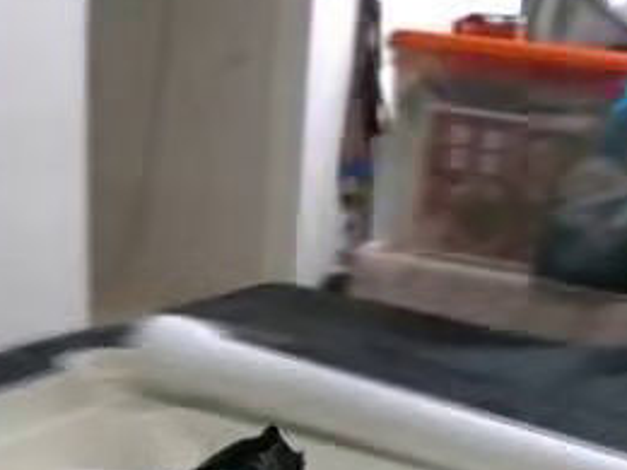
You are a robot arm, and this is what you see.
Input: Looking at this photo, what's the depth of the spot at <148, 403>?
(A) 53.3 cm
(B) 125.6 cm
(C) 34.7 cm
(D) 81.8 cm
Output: A
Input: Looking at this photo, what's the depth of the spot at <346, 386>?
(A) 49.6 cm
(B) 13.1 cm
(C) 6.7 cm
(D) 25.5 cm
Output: A
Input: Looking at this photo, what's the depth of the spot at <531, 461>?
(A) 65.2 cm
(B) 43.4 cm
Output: B
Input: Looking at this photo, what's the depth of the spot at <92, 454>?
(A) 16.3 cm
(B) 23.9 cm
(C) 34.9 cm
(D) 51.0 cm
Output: D
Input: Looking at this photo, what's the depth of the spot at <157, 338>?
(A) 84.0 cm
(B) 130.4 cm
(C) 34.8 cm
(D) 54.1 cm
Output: D
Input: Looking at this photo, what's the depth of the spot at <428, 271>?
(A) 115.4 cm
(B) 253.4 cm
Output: A
